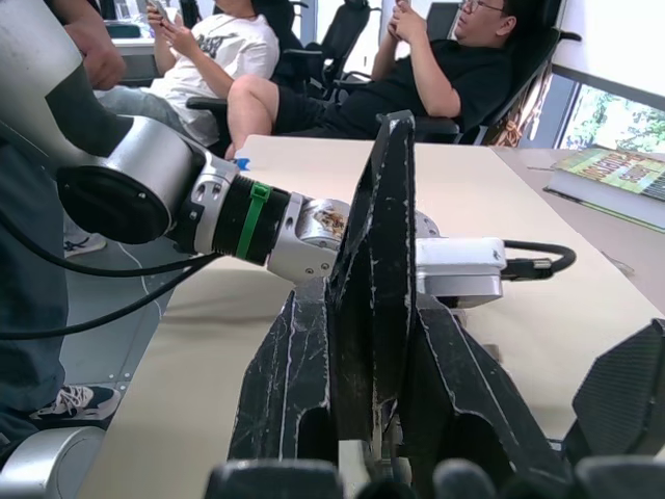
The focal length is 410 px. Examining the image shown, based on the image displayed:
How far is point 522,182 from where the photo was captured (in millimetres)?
556

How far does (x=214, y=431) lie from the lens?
0.22 metres

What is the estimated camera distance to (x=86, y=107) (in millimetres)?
227

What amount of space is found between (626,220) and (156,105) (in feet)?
4.07

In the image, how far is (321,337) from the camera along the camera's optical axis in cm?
6.6

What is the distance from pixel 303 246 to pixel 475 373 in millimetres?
201

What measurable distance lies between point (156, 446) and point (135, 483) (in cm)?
1.9

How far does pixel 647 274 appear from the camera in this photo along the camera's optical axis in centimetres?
37.7

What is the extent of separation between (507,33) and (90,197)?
1.34 meters

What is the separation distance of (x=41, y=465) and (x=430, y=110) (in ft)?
3.80

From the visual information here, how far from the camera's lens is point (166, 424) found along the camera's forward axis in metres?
0.22

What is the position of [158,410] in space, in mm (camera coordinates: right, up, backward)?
(-99, -89, -227)

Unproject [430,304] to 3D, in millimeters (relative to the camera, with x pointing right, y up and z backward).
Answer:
(18, -10, -78)

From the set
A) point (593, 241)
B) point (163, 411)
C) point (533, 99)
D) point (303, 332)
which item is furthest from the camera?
point (533, 99)

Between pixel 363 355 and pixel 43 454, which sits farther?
pixel 43 454

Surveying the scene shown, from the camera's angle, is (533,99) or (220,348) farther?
(533,99)

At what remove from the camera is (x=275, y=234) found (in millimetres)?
261

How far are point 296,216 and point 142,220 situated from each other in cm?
9.3

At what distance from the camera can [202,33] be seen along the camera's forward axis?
5.057ft

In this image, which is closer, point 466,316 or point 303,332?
point 303,332

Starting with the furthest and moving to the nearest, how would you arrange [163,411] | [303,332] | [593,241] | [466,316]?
[593,241] > [466,316] > [163,411] > [303,332]

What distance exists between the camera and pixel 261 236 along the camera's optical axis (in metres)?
0.26

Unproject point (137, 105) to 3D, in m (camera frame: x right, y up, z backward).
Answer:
(-0.586, 0.426, -1.195)
